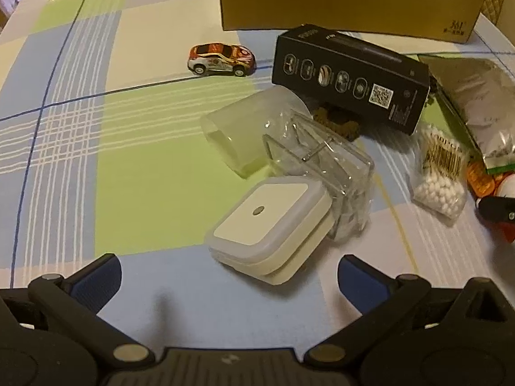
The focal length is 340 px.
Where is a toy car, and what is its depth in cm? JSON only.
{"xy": [217, 57], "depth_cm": 30.3}
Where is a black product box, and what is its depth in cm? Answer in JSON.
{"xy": [357, 76], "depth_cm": 23.1}
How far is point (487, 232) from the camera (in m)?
0.207
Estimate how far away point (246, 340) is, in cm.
18.3
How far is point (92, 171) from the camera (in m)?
0.257
